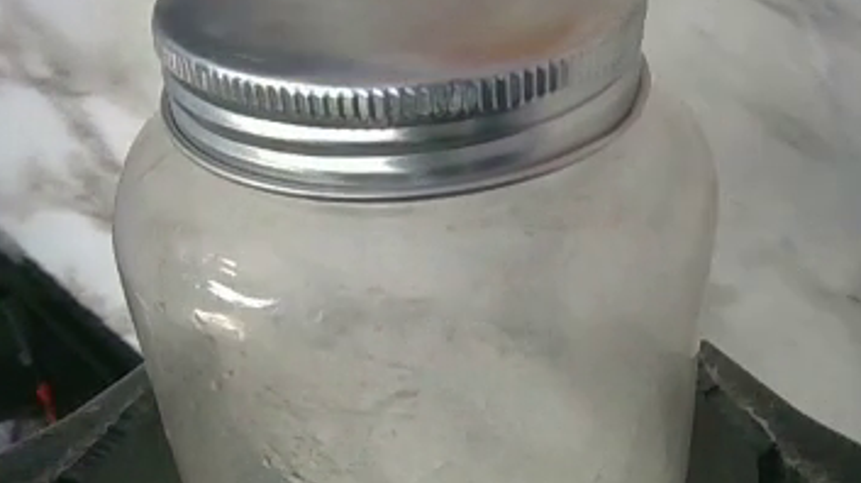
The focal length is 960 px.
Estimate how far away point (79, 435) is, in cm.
10.5
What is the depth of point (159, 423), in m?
0.118
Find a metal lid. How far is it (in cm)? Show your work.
Pixel: (406, 52)
Endpoints: (159, 54), (640, 54)
Size in the image = 640 - 159 = 481 px
True size ≈ 4.7 cm
Distance = focal length × true size / size in the image = 960 × 4.7 / 481 = 9.4 cm
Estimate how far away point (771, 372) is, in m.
0.194
